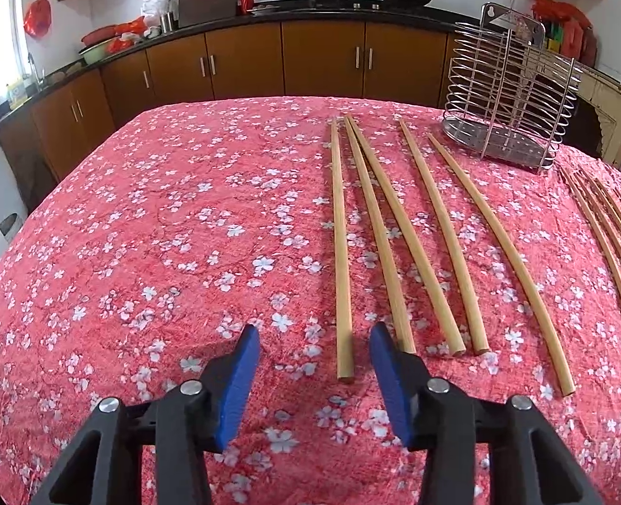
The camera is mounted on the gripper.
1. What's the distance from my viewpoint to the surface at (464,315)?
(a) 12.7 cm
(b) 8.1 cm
a
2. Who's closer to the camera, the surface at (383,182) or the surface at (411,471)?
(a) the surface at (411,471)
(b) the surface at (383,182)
a
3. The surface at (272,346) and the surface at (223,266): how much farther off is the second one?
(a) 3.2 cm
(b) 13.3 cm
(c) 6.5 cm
a
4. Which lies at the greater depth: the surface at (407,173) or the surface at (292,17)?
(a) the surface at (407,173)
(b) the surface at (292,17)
b
